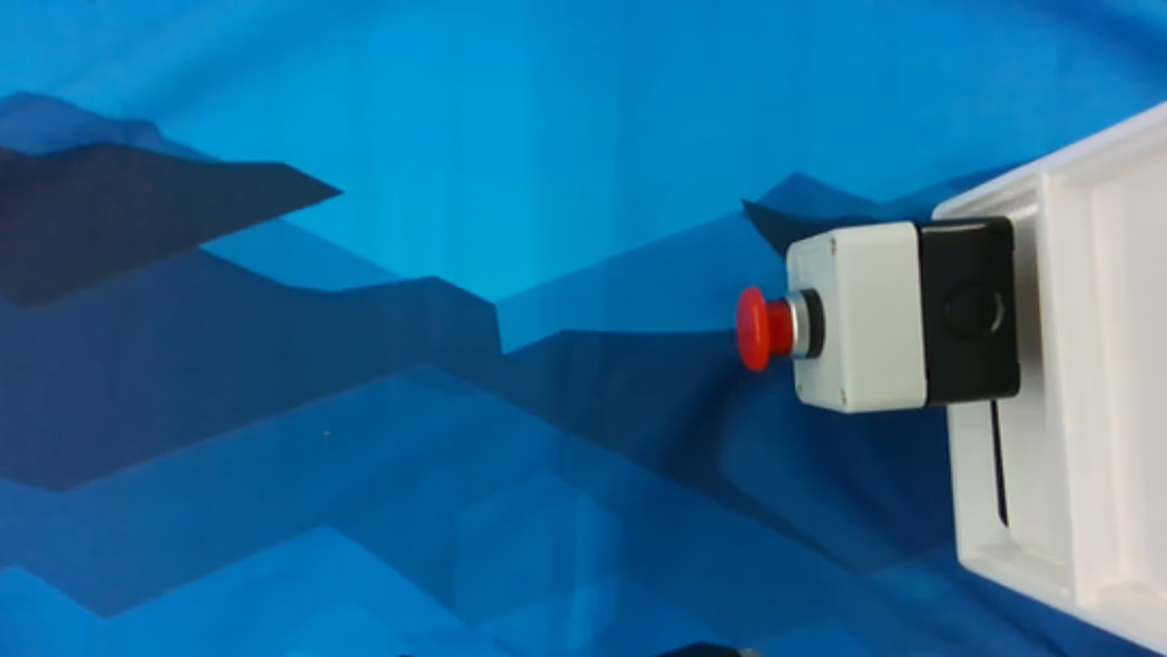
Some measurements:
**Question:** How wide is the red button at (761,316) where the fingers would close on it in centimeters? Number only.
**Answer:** 2.2

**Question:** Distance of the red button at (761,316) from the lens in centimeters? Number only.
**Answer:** 39.9

